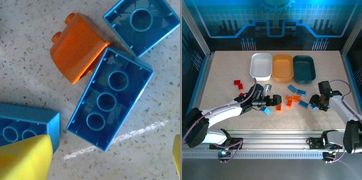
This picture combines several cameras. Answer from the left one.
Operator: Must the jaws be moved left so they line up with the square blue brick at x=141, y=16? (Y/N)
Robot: N
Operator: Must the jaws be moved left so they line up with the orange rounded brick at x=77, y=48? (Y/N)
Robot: Y
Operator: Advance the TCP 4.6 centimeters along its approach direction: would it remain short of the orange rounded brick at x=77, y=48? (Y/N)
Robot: N
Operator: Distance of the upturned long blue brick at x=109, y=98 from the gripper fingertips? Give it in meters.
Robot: About 0.036 meters
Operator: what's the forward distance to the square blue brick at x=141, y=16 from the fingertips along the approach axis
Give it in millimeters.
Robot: About 41 millimeters
